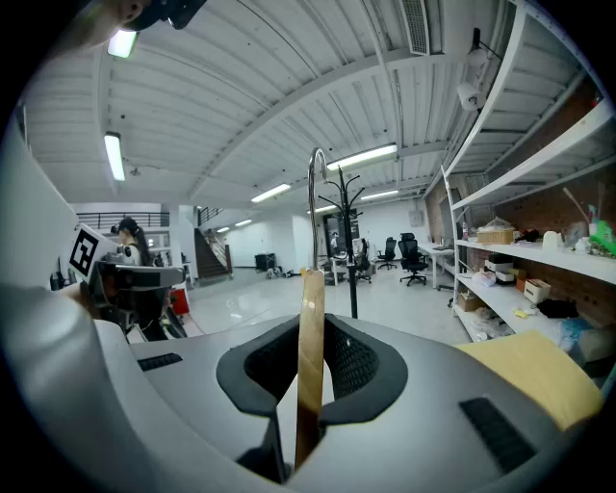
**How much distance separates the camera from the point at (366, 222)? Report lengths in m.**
5.842

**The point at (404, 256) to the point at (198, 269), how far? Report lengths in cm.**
706.9

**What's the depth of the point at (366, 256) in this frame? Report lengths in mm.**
3685

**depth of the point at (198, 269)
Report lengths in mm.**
4891

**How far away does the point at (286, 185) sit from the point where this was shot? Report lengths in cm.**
290.3

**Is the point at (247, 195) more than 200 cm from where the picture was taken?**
yes

